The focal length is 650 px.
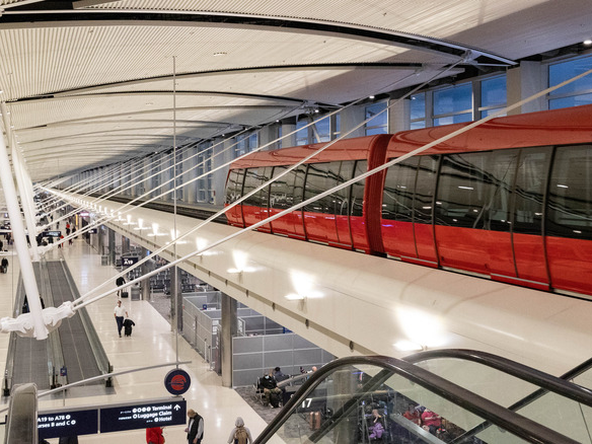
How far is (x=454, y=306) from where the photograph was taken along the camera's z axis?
7766 millimetres

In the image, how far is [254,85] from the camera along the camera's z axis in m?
18.8

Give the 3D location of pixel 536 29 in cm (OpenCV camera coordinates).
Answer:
(471, -375, 1249)

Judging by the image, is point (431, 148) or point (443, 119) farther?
point (443, 119)

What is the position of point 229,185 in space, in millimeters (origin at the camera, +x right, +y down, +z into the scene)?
(-2390, -1334, 23334)

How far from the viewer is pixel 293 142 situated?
2998 centimetres

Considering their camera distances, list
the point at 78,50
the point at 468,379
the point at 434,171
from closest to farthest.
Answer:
the point at 468,379
the point at 434,171
the point at 78,50

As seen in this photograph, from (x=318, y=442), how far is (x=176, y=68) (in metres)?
12.2

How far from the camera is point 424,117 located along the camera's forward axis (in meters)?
20.5

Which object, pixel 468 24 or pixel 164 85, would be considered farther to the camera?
pixel 164 85

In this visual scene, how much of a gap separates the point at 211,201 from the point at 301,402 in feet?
141

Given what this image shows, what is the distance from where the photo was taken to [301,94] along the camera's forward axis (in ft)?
68.9

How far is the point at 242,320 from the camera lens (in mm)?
23008

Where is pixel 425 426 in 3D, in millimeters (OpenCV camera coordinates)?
(672, 1062, 3340)

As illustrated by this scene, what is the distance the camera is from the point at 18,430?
2785 millimetres

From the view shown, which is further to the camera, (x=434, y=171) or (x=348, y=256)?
(x=348, y=256)

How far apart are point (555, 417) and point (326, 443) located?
149 cm

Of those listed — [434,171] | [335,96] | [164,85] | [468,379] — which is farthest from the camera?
[335,96]

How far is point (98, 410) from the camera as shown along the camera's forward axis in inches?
472

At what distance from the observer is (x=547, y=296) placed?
7637mm

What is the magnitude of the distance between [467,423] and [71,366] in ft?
76.1

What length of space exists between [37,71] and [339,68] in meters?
6.89

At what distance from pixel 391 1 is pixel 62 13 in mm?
5036
